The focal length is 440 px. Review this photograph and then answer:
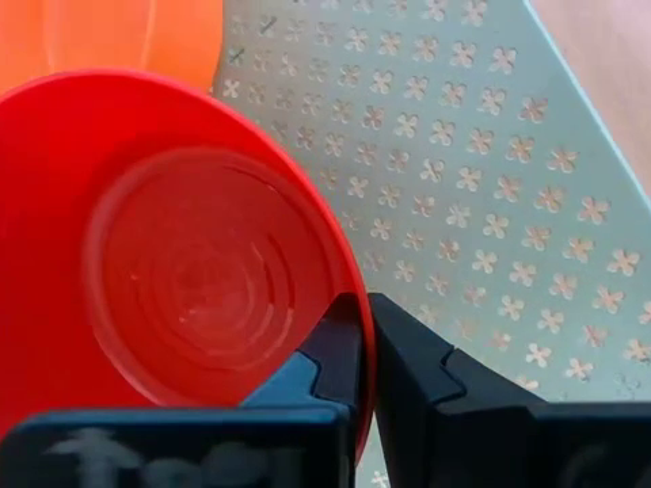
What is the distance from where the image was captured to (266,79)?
0.155 m

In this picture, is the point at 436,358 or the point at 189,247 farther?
the point at 189,247

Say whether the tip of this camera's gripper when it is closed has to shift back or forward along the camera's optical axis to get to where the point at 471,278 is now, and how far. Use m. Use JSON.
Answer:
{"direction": "forward", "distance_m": 0.027}

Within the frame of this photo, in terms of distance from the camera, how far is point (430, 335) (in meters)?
0.081

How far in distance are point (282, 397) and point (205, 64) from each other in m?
0.130

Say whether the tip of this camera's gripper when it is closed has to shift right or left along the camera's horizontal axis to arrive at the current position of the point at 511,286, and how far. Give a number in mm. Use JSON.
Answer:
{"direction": "right", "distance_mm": 44}

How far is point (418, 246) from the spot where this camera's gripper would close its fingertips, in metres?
0.042

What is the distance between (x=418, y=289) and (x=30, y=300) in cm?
12.3

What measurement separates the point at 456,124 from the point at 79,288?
132 mm

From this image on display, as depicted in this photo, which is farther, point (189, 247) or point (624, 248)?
point (189, 247)

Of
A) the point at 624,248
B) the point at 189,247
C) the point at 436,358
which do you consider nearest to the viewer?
the point at 436,358

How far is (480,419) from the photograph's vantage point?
0.051m

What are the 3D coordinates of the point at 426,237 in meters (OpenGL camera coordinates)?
(0.032, 0.002, -0.140)

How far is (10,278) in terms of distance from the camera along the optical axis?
0.438ft

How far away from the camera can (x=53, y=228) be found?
138 mm

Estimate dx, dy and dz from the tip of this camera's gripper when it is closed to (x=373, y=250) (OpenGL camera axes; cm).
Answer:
(0.5, 1.6, -4.0)

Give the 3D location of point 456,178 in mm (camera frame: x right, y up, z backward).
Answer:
(39, 20, -133)

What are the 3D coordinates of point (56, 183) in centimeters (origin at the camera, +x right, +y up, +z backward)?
(-8.0, 1.8, -13.1)

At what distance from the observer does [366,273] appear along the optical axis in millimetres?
152

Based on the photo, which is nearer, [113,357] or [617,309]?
[617,309]

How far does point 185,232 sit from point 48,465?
0.111m

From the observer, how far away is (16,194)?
4.98 inches

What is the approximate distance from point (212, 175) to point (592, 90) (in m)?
0.204

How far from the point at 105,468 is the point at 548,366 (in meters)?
0.129

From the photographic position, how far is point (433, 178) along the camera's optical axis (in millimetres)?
136

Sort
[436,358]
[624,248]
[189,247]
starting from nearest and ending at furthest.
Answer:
[436,358] → [624,248] → [189,247]

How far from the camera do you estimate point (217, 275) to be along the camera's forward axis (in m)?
0.142
